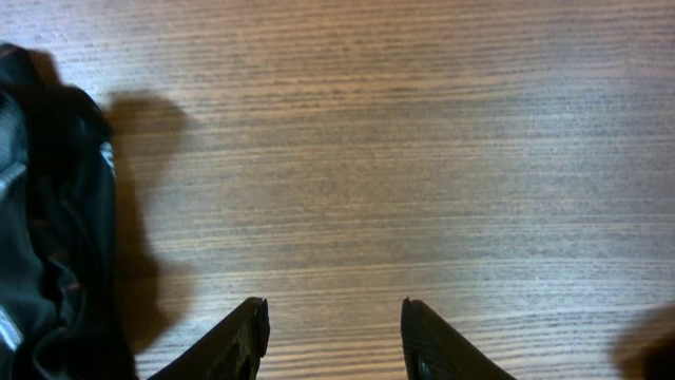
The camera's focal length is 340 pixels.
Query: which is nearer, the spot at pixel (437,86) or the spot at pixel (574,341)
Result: spot at pixel (437,86)
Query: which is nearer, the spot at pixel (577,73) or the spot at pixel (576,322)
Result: spot at pixel (577,73)
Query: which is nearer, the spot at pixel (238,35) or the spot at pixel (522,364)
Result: spot at pixel (238,35)
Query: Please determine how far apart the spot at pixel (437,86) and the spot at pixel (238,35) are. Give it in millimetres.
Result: 96
